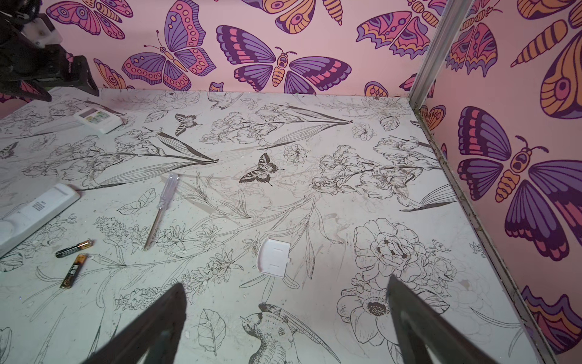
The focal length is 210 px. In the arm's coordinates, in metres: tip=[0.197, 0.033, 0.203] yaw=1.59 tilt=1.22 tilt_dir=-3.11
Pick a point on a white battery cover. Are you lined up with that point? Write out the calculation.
White battery cover: at (273, 258)
Where the gripper would land if lowered straight down: (293, 346)
Offset right in the picture: about -0.025 m
Offset up in the picture: about 0.098 m
Picture right, in the arm's axes = (cos(yaw), sin(yaw)) = (cos(1.59), sin(1.59)) = (-0.019, 1.000)
Picture up, in the arm's axes = (-sin(yaw), cos(yaw)) = (-1.000, -0.019)
Move = offset right * picture right + offset up * picture up = -0.025 * (-0.019, 1.000) + 0.098 * (-1.000, -0.019) = (-0.098, -0.027) m
Target = tip + move = (0.197, 0.033) + (-0.098, -0.027) = (0.099, 0.006) m
Distance to move = sqrt((-0.098)^2 + (-0.027)^2) = 0.102 m
Lined up (within 0.02 m)? 0.102 >= 0.02, so no
